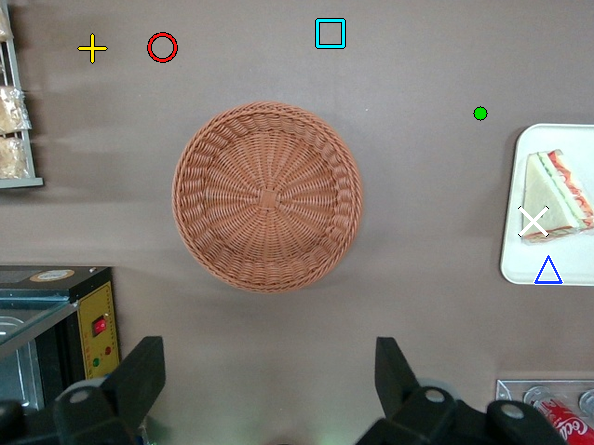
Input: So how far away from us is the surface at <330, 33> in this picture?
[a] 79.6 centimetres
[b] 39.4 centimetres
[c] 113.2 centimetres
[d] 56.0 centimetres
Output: d
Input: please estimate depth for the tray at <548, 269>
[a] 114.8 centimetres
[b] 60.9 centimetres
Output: b
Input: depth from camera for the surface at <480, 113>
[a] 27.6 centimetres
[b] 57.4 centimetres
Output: b
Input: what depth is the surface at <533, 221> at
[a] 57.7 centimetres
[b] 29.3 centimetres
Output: a
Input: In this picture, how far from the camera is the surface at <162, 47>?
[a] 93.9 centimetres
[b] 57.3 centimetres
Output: b
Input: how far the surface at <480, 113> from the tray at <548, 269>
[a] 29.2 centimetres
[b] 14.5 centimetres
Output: a
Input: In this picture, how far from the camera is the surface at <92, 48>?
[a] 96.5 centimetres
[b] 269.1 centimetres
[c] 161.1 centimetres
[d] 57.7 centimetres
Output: d
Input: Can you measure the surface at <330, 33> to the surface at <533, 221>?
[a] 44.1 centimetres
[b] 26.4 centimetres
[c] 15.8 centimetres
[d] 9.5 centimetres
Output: a
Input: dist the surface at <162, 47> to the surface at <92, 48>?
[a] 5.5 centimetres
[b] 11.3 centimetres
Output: b
